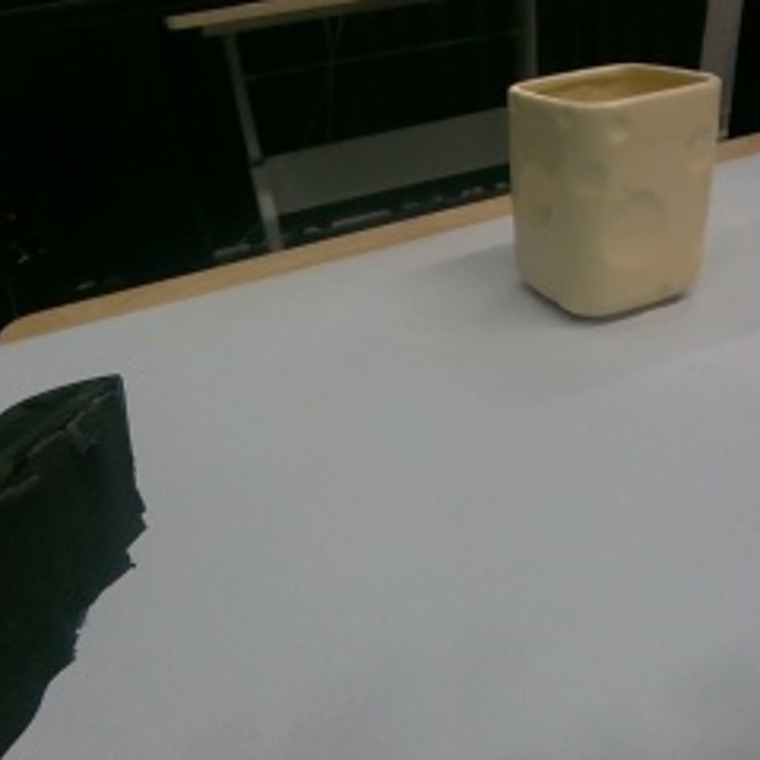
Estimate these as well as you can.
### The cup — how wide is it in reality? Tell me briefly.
Just about 0.095 m.

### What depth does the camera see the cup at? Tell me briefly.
The depth is 0.304 m.

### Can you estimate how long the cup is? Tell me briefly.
around 0.137 m

